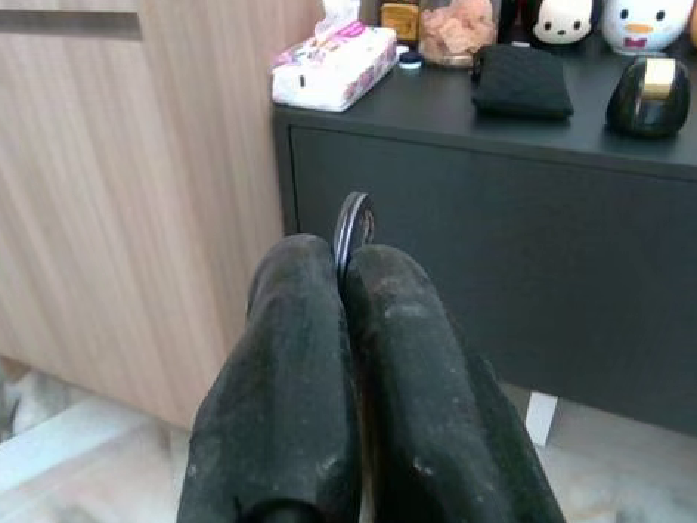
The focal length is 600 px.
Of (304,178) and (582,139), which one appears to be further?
(304,178)

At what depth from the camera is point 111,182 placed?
655mm

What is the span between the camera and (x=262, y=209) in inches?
30.00

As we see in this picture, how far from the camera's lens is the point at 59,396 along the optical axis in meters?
1.089

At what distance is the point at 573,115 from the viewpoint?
26.57 inches

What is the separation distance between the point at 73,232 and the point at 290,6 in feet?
1.286

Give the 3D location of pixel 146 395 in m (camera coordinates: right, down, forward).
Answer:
(-0.317, 0.210, 0.910)

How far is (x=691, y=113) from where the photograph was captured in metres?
0.668

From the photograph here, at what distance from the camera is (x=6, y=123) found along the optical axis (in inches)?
26.46

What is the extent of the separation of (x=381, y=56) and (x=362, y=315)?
0.739 metres

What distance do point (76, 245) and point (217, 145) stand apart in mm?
263

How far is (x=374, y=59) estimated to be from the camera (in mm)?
739

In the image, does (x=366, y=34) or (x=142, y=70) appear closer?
(x=142, y=70)

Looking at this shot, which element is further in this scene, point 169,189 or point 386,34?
point 386,34

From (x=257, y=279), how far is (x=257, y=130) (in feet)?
2.162

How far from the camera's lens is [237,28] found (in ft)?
2.081

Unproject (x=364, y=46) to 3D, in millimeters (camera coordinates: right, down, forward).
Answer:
(17, -259, 727)
